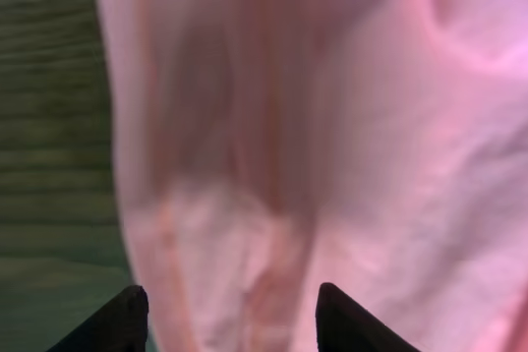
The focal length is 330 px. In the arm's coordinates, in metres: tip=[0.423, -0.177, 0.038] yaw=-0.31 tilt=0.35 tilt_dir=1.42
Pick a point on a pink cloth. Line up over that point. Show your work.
Pink cloth: at (331, 121)
Where the gripper would land: (228, 254)
Gap right in the image: about 0.040 m
Gap up in the image: about 0.054 m
Image right, in the arm's axes = (cos(yaw), sin(yaw)) = (cos(-0.31), sin(-0.31)) = (0.952, -0.305)
Image up, in the arm's axes = (-sin(yaw), cos(yaw)) = (0.305, 0.952)
Move = gap right * image right + gap up * image up = 0.040 * (0.952, -0.305) + 0.054 * (0.305, 0.952) = (0.055, 0.039) m
Target = tip + move = (0.423, -0.177) + (0.055, 0.039) = (0.478, -0.138) m
Length of the move = sqrt(0.055^2 + 0.039^2) = 0.067 m
Already lined up (within 0.02 m)? 0.067 >= 0.02, so no
